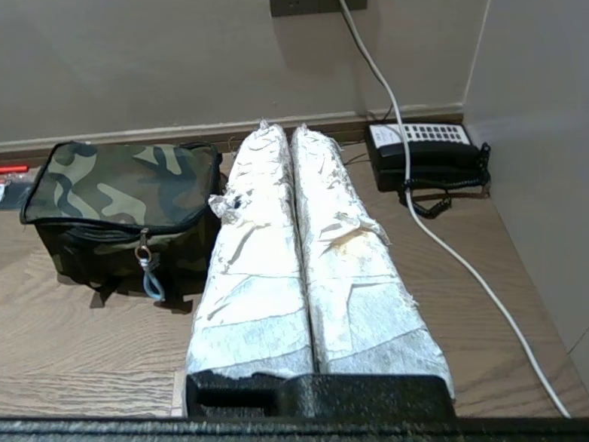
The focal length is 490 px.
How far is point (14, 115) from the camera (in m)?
1.05
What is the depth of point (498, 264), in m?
0.84
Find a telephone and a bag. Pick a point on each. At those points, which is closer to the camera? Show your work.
Telephone: pixel (450, 164), depth: about 94.5 cm
Bag: pixel (115, 210), depth: about 78.9 cm
Comparison: 78.9 < 94.5
Closer: bag
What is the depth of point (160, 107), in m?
1.04
